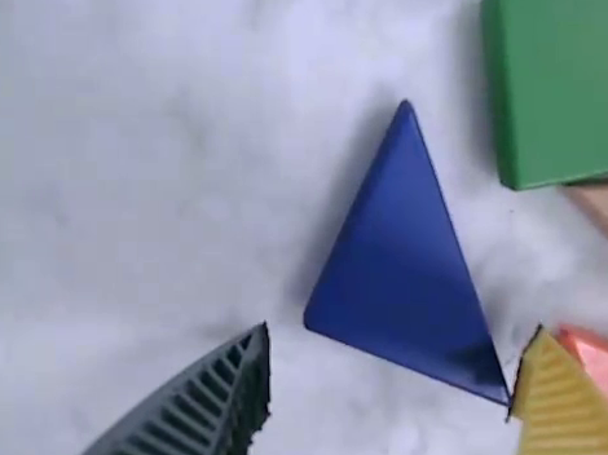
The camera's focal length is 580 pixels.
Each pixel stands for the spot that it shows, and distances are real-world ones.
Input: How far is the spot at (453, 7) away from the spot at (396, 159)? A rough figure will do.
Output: 0.03 m
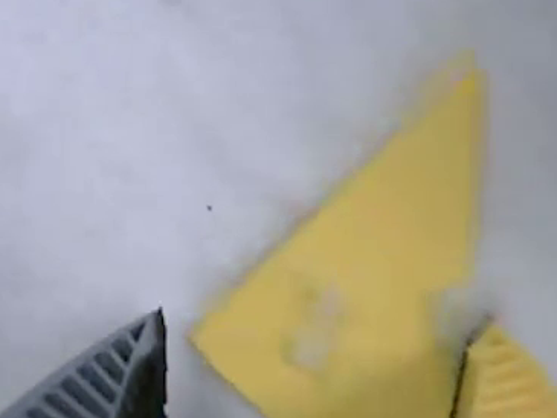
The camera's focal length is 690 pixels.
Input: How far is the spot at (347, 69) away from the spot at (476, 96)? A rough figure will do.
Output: 0.02 m
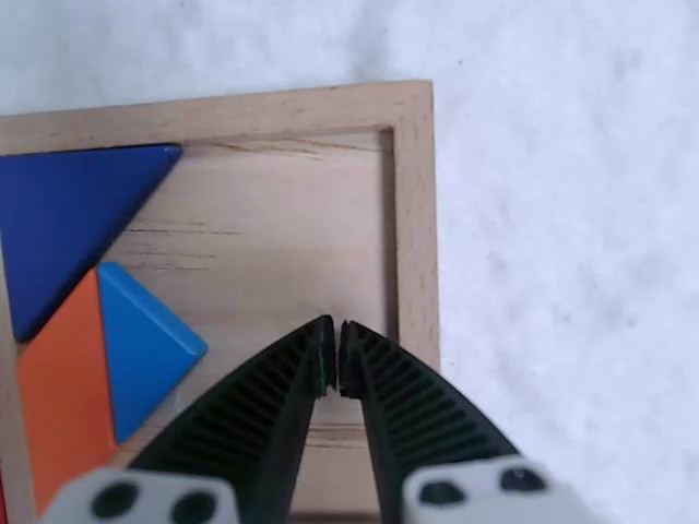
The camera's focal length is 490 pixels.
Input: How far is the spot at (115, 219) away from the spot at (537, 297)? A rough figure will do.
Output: 0.11 m
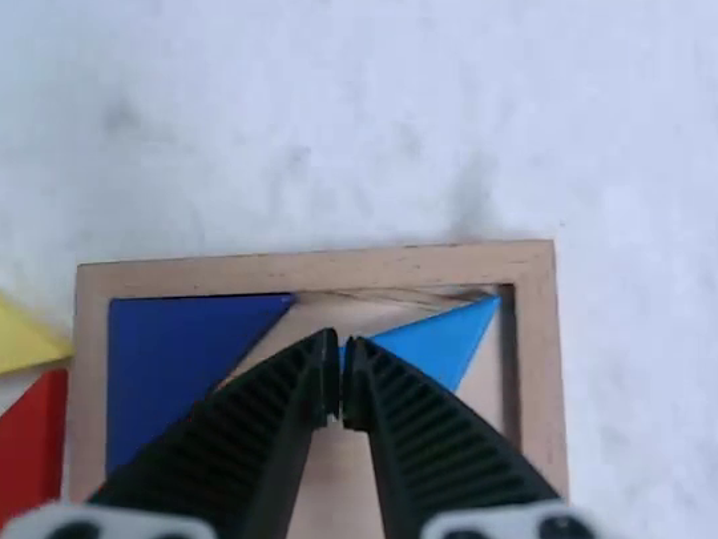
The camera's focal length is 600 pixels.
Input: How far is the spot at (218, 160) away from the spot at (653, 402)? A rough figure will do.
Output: 0.12 m
